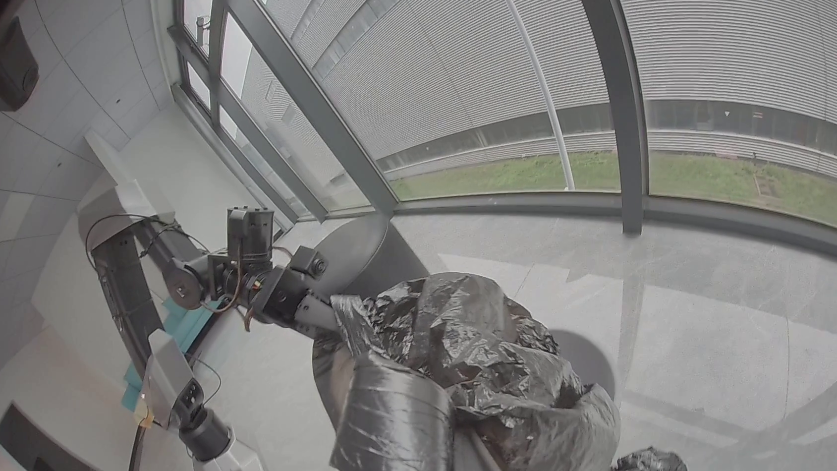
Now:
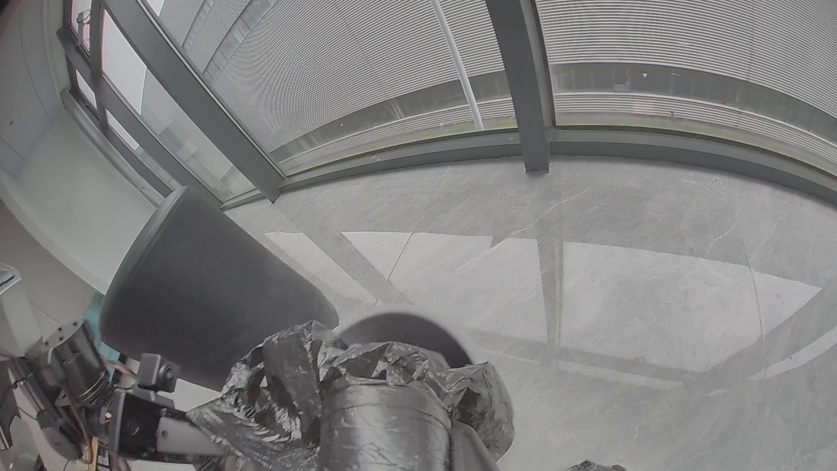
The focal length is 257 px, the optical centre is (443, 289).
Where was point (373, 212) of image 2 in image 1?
[494, 248]
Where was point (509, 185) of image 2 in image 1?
[609, 242]
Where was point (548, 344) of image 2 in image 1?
[632, 366]
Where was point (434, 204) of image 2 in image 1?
[547, 249]
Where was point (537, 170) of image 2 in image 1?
[632, 232]
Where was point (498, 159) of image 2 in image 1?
[600, 218]
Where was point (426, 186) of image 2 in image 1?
[540, 232]
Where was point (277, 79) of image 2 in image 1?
[415, 122]
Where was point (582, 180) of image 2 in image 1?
[666, 244]
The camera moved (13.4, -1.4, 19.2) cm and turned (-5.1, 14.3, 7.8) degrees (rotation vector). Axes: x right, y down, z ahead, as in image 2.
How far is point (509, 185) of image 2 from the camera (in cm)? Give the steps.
Match in image 1: (609, 242)
Lens distortion: too large to triangulate
Depth by eye ~ 58.8 cm
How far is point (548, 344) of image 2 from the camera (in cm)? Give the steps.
Match in image 1: (632, 366)
Lens distortion: too large to triangulate
Depth by eye ~ 37.9 cm
